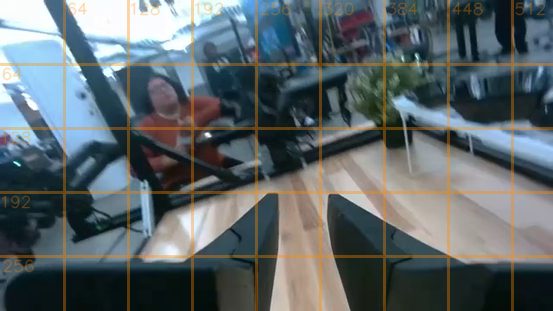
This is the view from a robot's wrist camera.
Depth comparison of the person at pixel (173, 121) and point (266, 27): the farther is the person at pixel (173, 121).
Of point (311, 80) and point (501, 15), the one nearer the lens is point (311, 80).
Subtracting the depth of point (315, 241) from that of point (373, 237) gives -0.4 m.
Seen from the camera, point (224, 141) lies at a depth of 1.2 m.
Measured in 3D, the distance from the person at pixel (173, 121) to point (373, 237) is 1.6 m.
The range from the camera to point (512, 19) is 2.8 m.
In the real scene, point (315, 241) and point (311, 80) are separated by 0.9 m, point to point.
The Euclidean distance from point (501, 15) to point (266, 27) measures 3.0 m.
